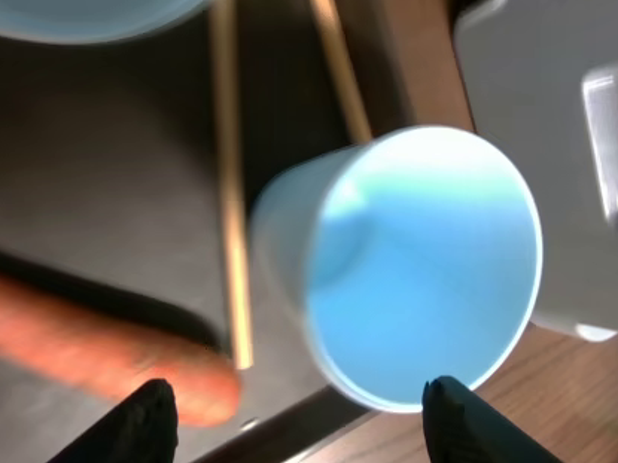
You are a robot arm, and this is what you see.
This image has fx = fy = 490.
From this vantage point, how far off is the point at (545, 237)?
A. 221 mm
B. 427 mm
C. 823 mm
A.
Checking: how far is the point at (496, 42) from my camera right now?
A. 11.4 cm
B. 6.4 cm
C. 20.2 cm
C.
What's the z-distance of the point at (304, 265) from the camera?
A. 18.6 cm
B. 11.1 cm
B.
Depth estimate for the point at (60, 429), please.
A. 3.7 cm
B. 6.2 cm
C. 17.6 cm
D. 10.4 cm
C.
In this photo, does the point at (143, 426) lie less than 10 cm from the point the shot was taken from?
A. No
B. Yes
B.
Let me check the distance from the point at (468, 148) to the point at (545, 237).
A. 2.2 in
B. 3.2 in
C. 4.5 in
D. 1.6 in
C.
